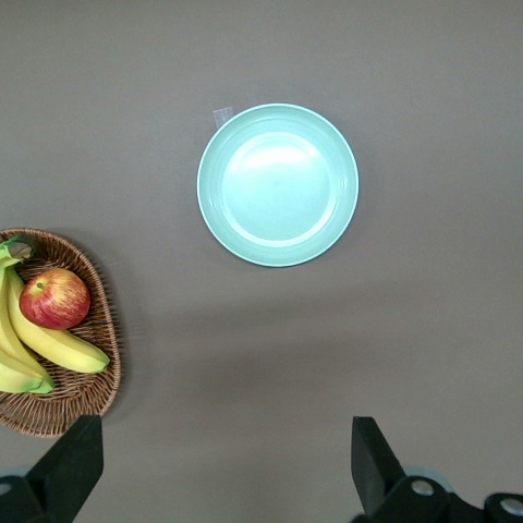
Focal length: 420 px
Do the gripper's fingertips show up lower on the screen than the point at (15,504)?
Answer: No.
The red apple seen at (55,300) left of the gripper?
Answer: yes
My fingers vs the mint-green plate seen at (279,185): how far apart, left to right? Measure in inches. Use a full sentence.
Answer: The lateral move that lines the hand up with the mint-green plate seen at (279,185) is 1.6 in right.
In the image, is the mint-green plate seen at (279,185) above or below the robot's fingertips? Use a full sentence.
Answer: The mint-green plate seen at (279,185) appears above the robot's fingertips in the image.
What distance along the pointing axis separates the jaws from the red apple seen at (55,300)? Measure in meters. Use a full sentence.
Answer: The red apple seen at (55,300) lies ahead of the gripper tips, along the gripper axis, by 0.324 m.
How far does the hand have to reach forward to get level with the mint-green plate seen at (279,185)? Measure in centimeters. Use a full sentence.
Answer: Along the tool axis, the mint-green plate seen at (279,185) sits beyond the tool tip by 38.1 cm.
